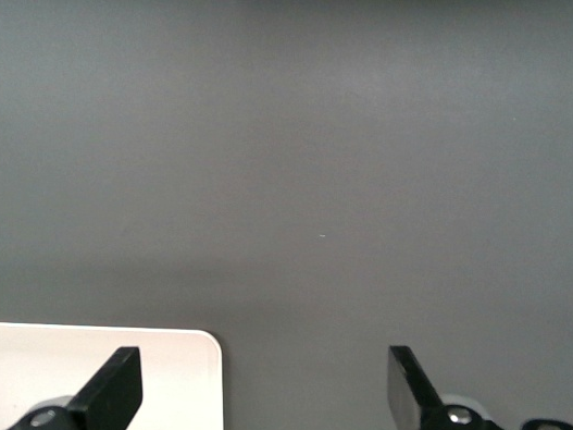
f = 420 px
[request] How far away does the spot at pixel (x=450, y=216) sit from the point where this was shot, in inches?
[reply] 21.8in
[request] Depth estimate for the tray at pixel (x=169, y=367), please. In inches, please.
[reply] 23.4in
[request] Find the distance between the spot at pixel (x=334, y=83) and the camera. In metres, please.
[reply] 0.533m
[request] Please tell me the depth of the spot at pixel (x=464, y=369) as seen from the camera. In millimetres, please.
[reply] 582mm
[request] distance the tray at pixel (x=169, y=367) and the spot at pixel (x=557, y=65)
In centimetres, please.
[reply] 65.3cm
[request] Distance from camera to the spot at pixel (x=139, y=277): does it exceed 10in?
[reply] Yes
